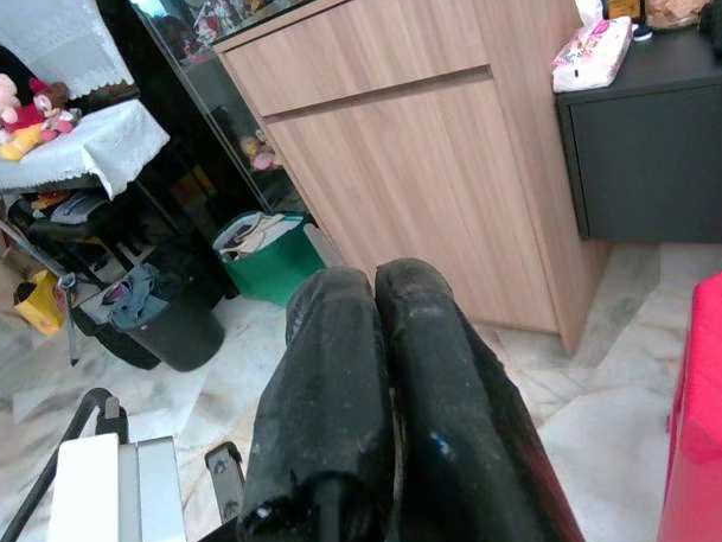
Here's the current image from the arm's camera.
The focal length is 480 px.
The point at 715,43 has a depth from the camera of 0.74 metres.
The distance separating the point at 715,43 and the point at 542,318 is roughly 0.56 metres.
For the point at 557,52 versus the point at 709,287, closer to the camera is the point at 709,287.
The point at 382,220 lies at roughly 1.08 metres from the camera.
